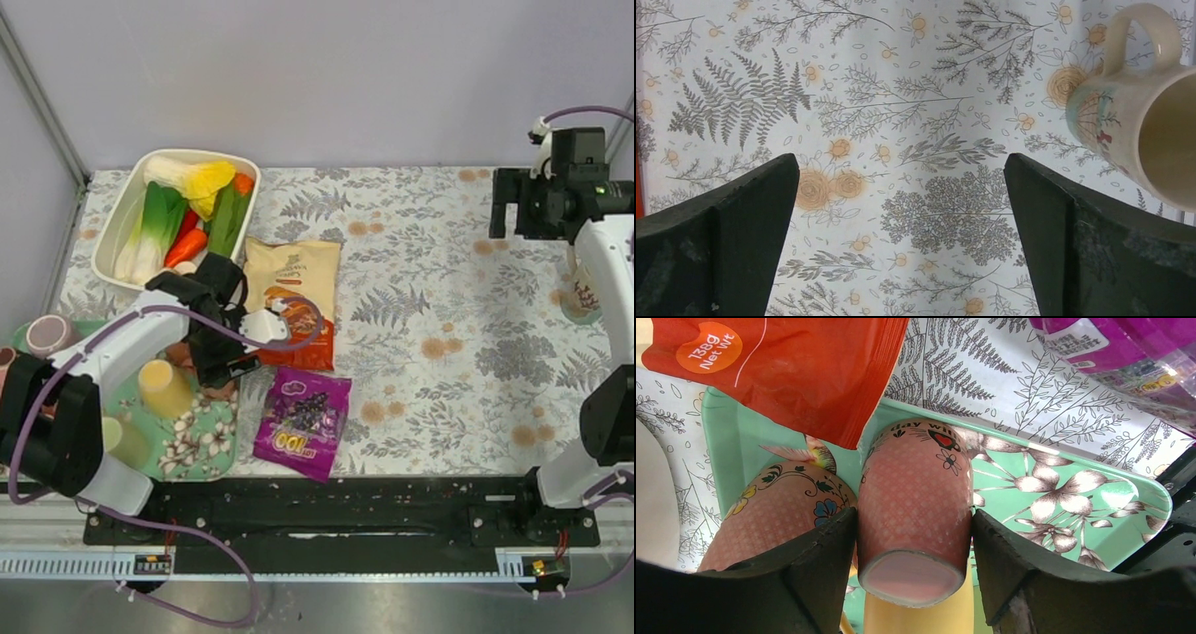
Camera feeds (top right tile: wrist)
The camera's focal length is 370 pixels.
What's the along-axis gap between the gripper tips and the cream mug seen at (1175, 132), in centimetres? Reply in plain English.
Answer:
The forward offset of the cream mug seen at (1175, 132) from the gripper's fingertips along the tool axis is 10.2 centimetres.
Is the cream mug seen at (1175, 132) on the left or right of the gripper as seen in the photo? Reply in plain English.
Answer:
The lateral correction needed for the cream mug seen at (1175, 132) is to the right.
